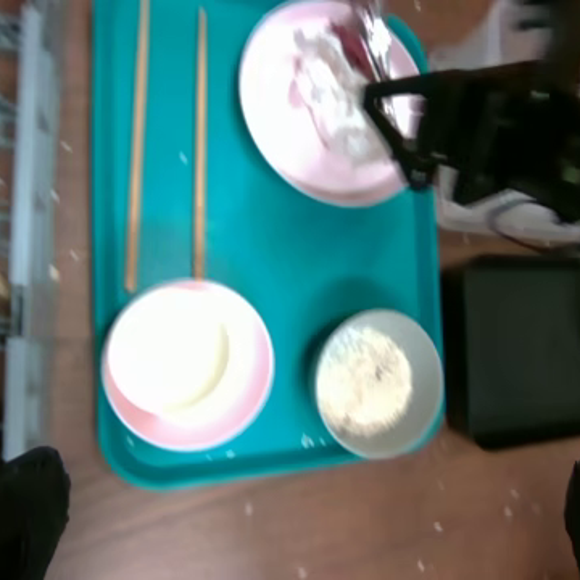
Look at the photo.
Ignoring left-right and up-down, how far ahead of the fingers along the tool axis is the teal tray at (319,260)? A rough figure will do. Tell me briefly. Approx. 36 cm.
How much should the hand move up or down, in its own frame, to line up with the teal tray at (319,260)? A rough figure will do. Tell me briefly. It's 11 cm down in the gripper's frame.
